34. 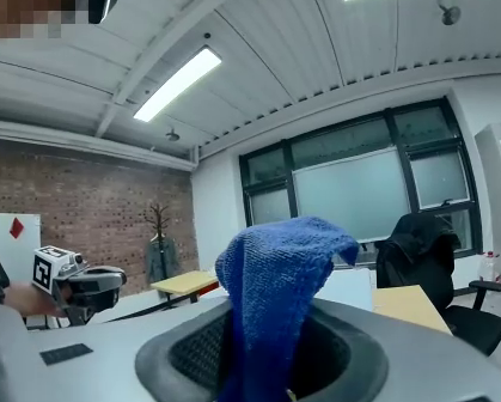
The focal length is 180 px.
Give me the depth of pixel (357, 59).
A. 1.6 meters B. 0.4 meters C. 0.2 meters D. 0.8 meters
A
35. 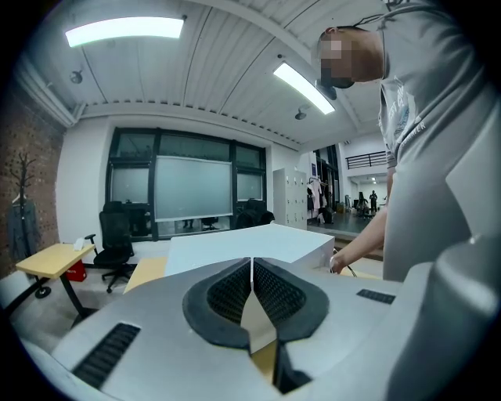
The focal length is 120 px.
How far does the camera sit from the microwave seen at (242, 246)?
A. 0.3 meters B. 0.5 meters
A
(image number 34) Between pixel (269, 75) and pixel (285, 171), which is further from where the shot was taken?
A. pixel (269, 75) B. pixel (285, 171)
B
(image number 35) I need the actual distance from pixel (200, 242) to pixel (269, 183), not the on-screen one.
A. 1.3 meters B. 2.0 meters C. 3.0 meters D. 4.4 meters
C
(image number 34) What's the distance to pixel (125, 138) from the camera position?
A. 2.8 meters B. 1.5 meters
A
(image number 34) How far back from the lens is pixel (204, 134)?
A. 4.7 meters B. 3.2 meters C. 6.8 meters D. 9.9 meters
B
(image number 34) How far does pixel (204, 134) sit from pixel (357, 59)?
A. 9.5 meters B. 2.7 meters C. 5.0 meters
B
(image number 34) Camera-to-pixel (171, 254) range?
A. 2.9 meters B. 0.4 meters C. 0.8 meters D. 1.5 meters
A
